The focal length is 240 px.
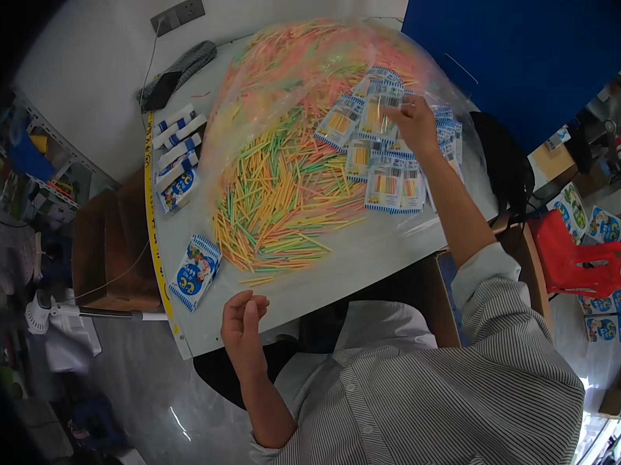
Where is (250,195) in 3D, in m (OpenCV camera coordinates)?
(-0.111, -0.068, 0.422)

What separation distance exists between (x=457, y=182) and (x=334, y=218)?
0.208 metres

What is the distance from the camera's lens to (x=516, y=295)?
182 millimetres

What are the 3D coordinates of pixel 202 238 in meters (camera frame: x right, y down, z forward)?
(-0.192, 0.009, 0.394)

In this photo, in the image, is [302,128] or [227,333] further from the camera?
[302,128]

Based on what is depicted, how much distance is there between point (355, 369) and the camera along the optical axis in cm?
30.3

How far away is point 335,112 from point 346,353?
45.3cm

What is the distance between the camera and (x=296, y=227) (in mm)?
400

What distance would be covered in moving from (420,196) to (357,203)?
4.64 inches

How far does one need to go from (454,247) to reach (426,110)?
0.678ft

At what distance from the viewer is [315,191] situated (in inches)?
16.43

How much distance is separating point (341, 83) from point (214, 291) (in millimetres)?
466

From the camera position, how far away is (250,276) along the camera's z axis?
15.16 inches

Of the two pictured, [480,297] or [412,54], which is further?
[412,54]

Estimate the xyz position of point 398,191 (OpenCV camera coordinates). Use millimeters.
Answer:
(154, -74, 396)

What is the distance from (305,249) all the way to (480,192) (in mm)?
395

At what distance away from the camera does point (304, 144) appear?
17.48 inches

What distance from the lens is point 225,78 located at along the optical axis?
1.474ft

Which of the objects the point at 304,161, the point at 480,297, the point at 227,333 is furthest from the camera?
the point at 304,161

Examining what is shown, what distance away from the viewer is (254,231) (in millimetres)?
400

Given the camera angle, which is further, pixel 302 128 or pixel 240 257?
pixel 302 128

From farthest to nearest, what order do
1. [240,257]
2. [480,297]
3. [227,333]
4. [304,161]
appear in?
[304,161] > [240,257] > [227,333] > [480,297]

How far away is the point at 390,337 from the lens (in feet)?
1.383
